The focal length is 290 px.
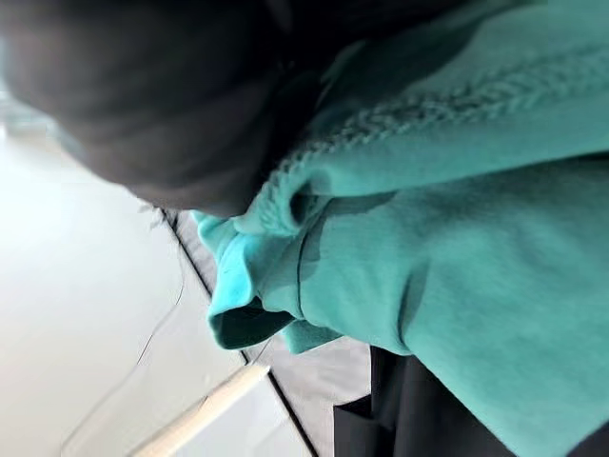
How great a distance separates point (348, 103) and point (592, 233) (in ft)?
0.215

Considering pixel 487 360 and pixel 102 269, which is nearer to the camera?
pixel 487 360

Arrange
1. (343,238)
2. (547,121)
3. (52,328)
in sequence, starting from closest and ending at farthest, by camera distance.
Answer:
(547,121), (343,238), (52,328)

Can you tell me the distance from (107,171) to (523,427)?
13.3 centimetres

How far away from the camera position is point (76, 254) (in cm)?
139.3

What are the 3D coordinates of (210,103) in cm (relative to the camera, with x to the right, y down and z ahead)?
(-2.0, -3.2, 6.6)

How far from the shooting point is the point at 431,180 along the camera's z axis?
7.2 centimetres

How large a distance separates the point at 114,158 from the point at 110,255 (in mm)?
1663

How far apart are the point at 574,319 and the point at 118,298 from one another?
1657 mm

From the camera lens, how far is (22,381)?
113.5 centimetres

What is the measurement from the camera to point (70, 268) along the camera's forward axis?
1359 millimetres

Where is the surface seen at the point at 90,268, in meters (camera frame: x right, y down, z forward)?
(-1.000, 0.142, 1.395)

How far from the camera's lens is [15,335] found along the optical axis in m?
1.176

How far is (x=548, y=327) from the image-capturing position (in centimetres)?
7.1

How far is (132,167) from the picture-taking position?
7.3cm

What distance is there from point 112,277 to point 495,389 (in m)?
1.667

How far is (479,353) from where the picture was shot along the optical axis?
77 millimetres

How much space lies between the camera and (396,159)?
2.80 inches

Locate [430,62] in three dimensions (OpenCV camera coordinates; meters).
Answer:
(0.032, -0.043, 0.069)

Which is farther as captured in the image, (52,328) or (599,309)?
(52,328)

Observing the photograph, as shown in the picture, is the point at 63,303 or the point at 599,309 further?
the point at 63,303

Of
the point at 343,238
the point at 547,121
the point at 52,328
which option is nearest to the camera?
the point at 547,121

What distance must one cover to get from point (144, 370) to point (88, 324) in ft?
1.091
